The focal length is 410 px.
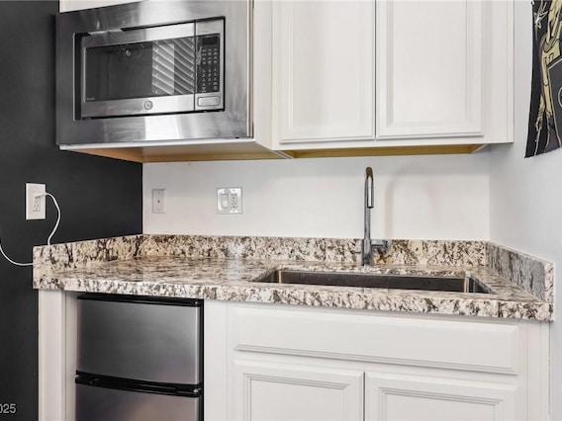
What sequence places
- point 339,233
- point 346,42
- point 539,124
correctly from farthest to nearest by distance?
1. point 339,233
2. point 346,42
3. point 539,124

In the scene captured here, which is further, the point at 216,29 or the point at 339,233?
the point at 339,233

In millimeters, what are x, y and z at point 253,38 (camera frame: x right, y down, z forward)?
(-89, -562, 1323)

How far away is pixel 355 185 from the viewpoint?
1.70 metres

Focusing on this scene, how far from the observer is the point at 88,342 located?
1.30 meters

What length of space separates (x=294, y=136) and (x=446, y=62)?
0.55 meters

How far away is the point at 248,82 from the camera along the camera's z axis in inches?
51.1

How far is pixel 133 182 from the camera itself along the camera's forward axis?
1865 mm

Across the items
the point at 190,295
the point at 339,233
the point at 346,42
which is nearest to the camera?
the point at 190,295

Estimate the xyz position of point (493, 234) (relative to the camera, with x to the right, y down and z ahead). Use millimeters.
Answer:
(794, 91, 1531)

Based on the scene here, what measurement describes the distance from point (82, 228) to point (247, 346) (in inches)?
31.9

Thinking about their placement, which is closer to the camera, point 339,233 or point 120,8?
point 120,8

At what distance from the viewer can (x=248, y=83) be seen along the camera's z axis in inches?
51.2

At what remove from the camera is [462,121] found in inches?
52.1

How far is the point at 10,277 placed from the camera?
4.04 ft

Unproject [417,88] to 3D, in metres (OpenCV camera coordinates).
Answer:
(0.45, -0.41, 1.35)

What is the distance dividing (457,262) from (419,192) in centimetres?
31

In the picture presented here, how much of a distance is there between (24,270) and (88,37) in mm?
822

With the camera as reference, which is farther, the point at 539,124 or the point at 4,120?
the point at 4,120

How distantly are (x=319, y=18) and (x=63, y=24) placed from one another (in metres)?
0.90

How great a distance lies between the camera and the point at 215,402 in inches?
46.8

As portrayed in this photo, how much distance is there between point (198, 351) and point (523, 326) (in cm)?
87

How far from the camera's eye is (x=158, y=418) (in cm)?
122
